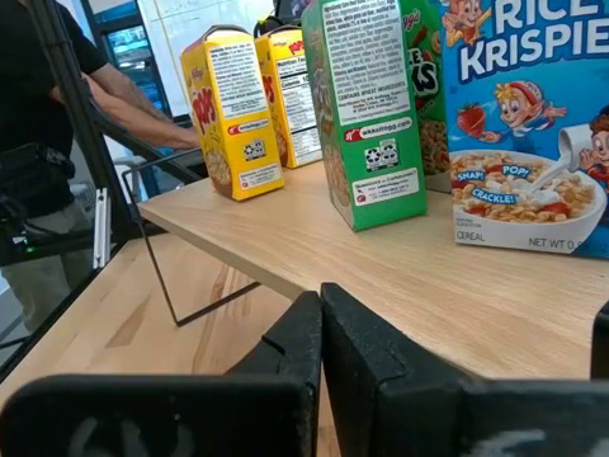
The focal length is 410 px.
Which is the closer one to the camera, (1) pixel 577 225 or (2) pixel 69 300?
(1) pixel 577 225

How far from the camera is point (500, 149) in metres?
0.178

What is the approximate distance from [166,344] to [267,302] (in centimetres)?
11.8

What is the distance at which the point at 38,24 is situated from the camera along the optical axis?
0.632 meters

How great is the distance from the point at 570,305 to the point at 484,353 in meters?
0.042

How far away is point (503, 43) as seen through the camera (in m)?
0.160

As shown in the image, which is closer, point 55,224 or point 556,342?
point 556,342

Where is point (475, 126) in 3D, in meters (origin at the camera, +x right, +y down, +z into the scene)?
(0.073, -0.044, 0.180)

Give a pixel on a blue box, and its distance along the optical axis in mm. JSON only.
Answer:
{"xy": [553, 114], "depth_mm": 161}

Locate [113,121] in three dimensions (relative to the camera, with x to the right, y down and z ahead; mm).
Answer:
(-345, -193, 719)

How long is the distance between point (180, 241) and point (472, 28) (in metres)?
0.613

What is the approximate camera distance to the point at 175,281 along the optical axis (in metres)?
0.563

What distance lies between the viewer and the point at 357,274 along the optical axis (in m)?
0.199

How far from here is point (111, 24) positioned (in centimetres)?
348.4

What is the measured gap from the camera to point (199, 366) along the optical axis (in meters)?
0.386

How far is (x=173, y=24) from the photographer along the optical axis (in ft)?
10.382

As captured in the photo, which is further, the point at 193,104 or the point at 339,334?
the point at 193,104

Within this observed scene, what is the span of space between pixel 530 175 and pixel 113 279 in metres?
0.591
